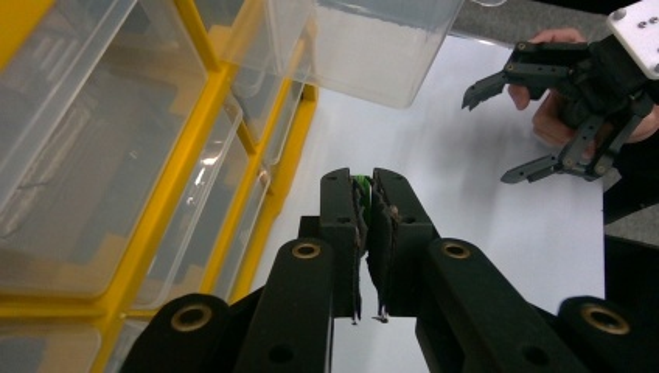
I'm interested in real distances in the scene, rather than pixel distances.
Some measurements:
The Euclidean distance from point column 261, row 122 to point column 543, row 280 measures 0.33 meters.
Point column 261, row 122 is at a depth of 0.26 meters.
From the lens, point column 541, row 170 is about 0.27 meters away.
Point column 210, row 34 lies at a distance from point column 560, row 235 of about 0.40 meters.
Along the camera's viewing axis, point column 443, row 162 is 0.39 meters out.
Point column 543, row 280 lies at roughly 0.35 meters from the camera.
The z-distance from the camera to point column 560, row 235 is 0.37 meters.
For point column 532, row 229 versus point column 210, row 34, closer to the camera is point column 210, row 34.
